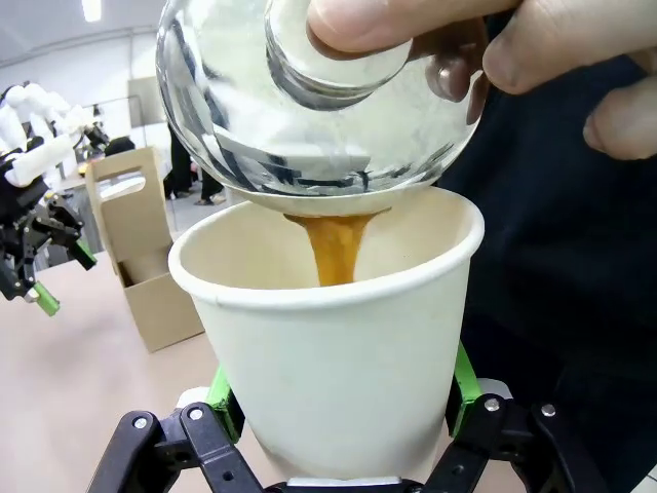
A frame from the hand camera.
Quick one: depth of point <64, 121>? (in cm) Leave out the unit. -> 161.7
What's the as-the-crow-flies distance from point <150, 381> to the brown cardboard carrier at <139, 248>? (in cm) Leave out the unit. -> 18.2
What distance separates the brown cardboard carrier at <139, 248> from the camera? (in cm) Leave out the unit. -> 45.3
